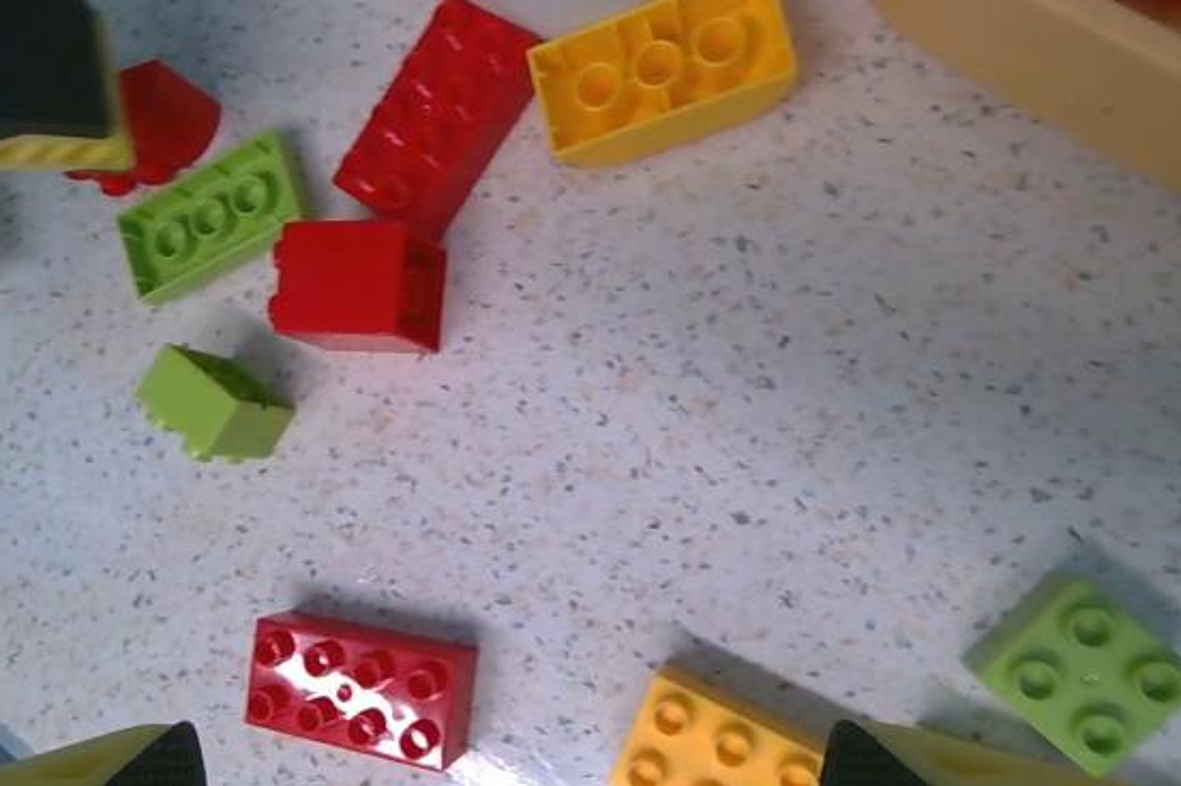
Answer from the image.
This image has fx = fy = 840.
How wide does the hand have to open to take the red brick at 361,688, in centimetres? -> Roughly 3.4 cm
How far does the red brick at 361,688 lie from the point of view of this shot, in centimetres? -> Roughly 23.1 cm
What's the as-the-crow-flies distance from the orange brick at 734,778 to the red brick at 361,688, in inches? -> Roughly 3.9 in
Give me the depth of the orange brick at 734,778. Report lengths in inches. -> Roughly 8.0 in
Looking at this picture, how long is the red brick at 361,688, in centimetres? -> Roughly 6.5 cm
